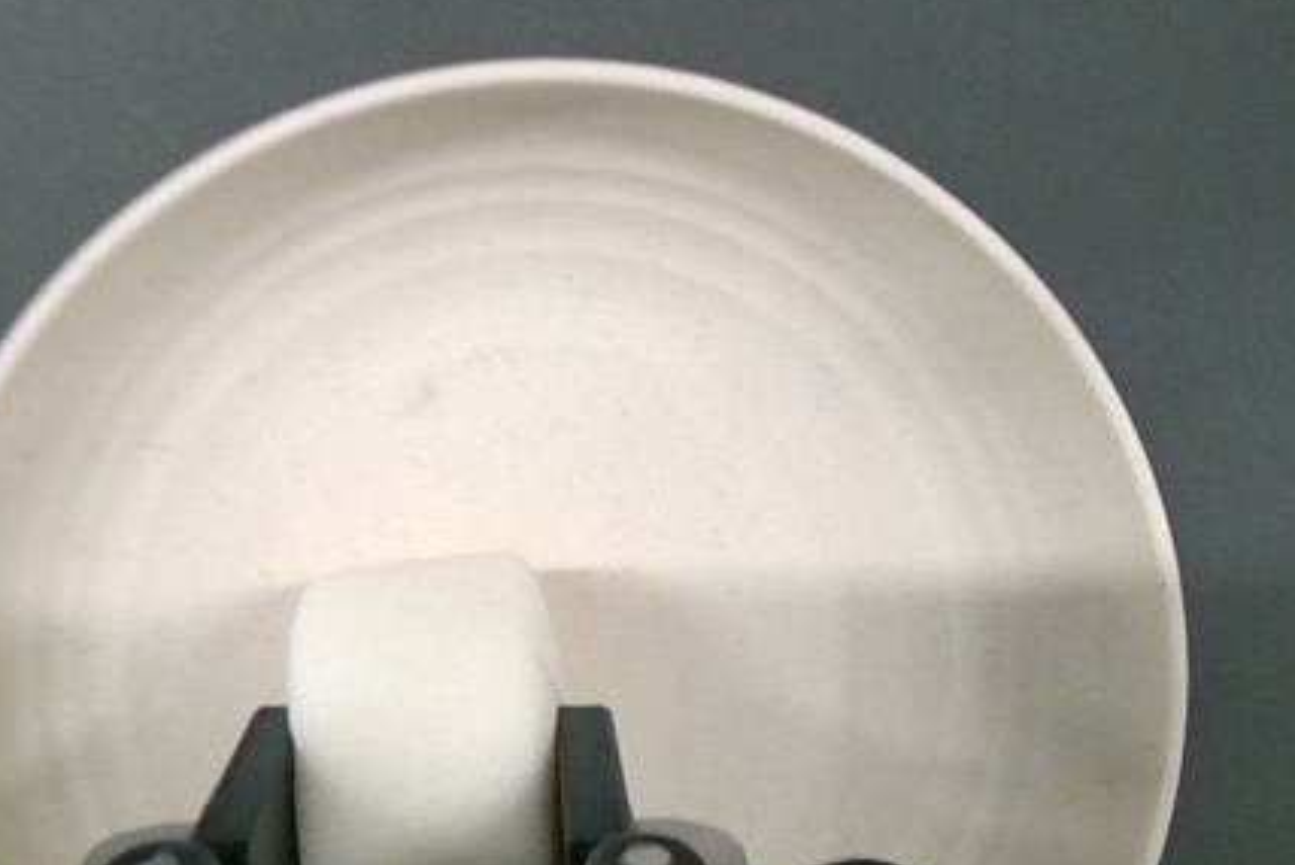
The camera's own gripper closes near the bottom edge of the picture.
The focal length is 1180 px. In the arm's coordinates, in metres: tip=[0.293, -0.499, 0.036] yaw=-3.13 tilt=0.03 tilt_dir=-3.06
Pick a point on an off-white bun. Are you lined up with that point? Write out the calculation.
Off-white bun: at (420, 778)
Spot straight below the gripper: (436, 824)
Error right in the picture ≈ -0.001 m
Error up in the picture ≈ 0.016 m
Picture right, in the arm's axes = (cos(yaw), sin(yaw)) = (cos(-3.13), sin(-3.13)) = (-1.000, -0.012)
Picture up, in the arm's axes = (-sin(yaw), cos(yaw)) = (0.012, -1.000)
Move = error right × picture right + error up × picture up = -0.001 × (-1.000, -0.012) + 0.016 × (0.012, -1.000) = (0.001, -0.016) m
Goal = tip + move = (0.293, -0.499) + (0.001, -0.016) = (0.294, -0.515) m
Length of the move = √(0.001² + (-0.016)²) = 0.016 m
Lined up (within 0.02 m)? 0.016 < 0.02, so yes
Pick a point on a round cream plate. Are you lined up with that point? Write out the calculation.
Round cream plate: at (532, 371)
Spot straight below the gripper: (436, 824)
Error right in the picture ≈ 0.016 m
Error up in the picture ≈ 0.060 m
Picture right, in the arm's axes = (cos(yaw), sin(yaw)) = (cos(-3.13), sin(-3.13)) = (-1.000, -0.012)
Picture up, in the arm's axes = (-sin(yaw), cos(yaw)) = (0.012, -1.000)
Move = error right × picture right + error up × picture up = 0.016 × (-1.000, -0.012) + 0.060 × (0.012, -1.000) = (-0.015, -0.060) m
Goal = tip + move = (0.293, -0.499) + (-0.015, -0.060) = (0.278, -0.559) m
Length of the move = √((-0.015)² + (-0.060)²) = 0.062 m
Lined up (within 0.02 m)? 0.062 ≥ 0.02, so no
